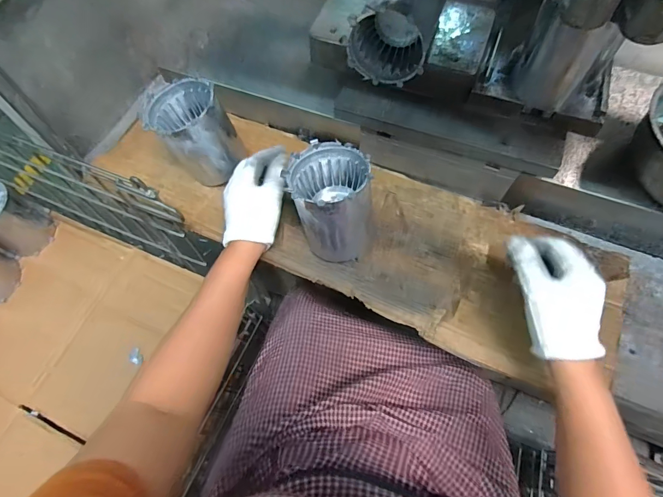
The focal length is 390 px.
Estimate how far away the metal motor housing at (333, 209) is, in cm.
46.5
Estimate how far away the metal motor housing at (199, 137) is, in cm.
52.9
